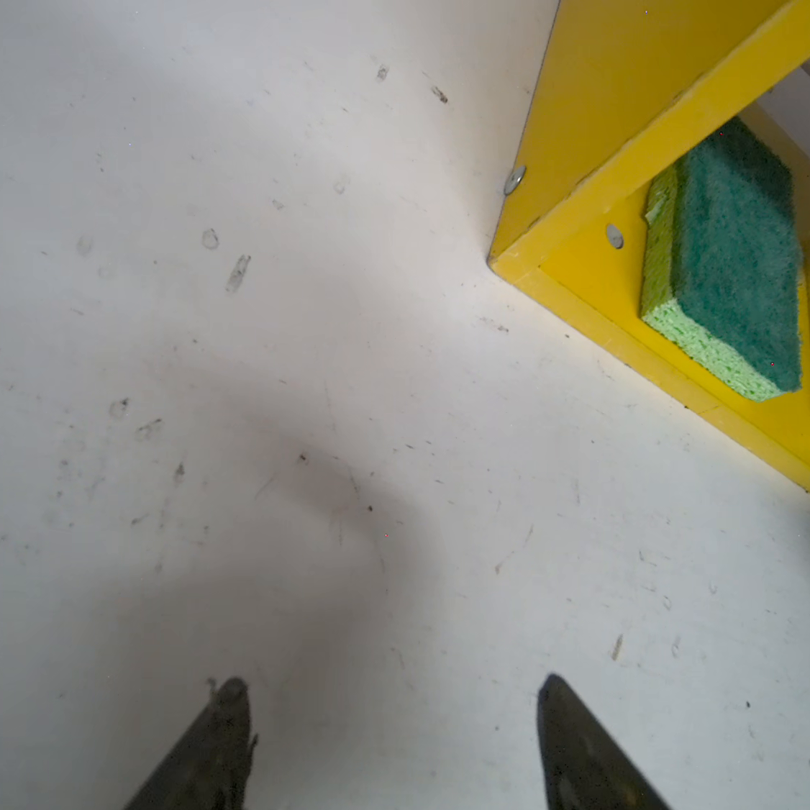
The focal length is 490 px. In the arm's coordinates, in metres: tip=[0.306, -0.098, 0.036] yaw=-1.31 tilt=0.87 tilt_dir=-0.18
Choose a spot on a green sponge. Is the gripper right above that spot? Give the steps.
Green sponge: at (722, 253)
Where the gripper would land: (342, 674)
Gap right in the image ≈ 0.135 m
Gap up in the image ≈ 0.130 m
Image right, in the arm's axes = (cos(yaw), sin(yaw)) = (cos(-1.31), sin(-1.31)) = (0.258, -0.966)
Image up, in the arm's axes = (-sin(yaw), cos(yaw)) = (0.966, 0.258)
Move = gap right × image right + gap up × image up = 0.135 × (0.258, -0.966) + 0.130 × (0.966, 0.258) = (0.160, -0.097) m
Goal = tip + move = (0.306, -0.098) + (0.160, -0.097) = (0.466, -0.195) m
Distance to move = √(0.160² + (-0.097)²) = 0.187 m
Lined up (within 0.02 m)? 0.187 ≥ 0.02, so no
